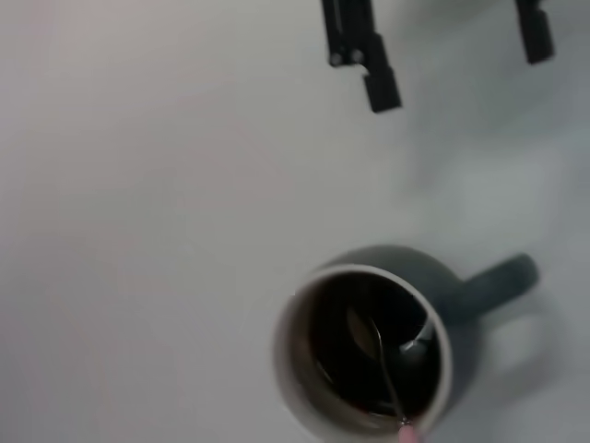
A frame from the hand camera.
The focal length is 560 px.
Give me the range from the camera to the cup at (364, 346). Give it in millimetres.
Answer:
about 294 mm
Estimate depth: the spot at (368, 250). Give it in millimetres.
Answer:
about 317 mm
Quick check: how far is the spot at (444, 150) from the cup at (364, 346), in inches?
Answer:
about 4.5 in
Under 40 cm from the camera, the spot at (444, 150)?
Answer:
yes
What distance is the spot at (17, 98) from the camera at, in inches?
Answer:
about 16.5 in
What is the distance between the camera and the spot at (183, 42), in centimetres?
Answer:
about 36.7 cm
